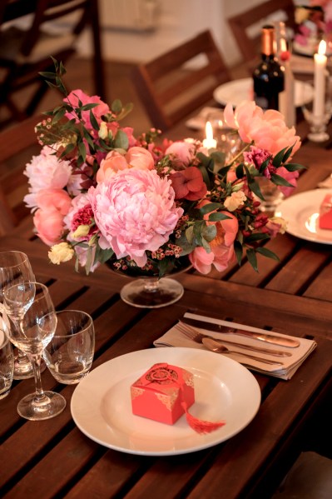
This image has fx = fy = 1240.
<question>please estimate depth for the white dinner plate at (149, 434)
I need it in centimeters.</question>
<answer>Roughly 172.7 centimeters from the viewpoint.</answer>
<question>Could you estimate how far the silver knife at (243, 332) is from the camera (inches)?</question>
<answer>The silver knife at (243, 332) sits about 76.1 inches away.</answer>
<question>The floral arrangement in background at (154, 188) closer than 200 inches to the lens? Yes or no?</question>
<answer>yes</answer>
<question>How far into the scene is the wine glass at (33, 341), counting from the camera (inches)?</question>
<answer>Depth: 70.2 inches.</answer>
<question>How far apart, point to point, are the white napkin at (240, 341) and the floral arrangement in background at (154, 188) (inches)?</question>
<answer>About 11.0 inches, straight-line.</answer>
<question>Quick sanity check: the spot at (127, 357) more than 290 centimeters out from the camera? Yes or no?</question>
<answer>no</answer>
